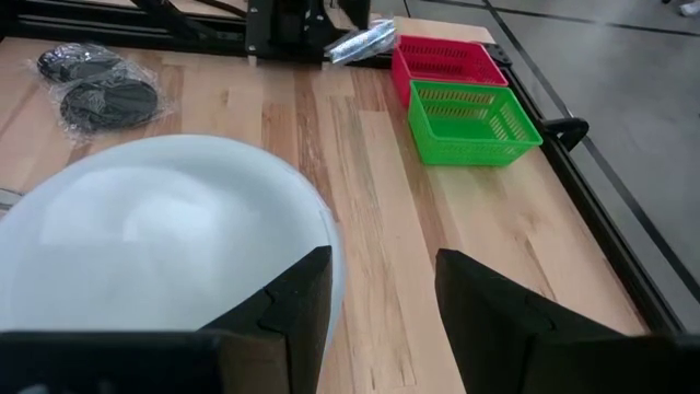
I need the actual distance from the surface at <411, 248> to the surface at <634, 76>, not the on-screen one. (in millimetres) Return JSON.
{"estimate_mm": 3376}

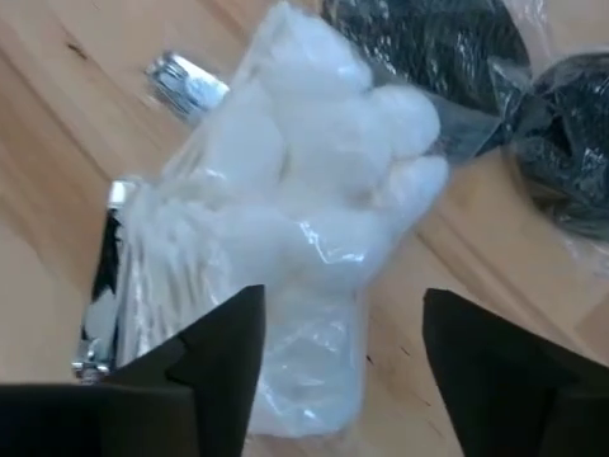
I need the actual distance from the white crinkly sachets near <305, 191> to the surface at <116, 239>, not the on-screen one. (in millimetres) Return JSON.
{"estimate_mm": 74}

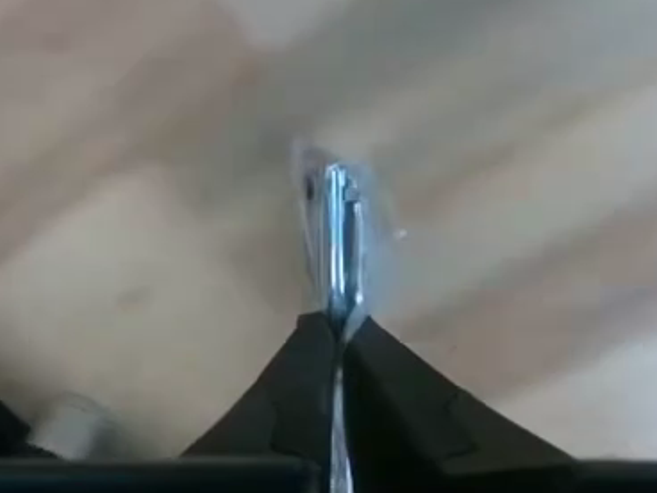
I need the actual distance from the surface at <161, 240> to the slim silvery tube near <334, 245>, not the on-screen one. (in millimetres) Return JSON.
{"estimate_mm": 36}

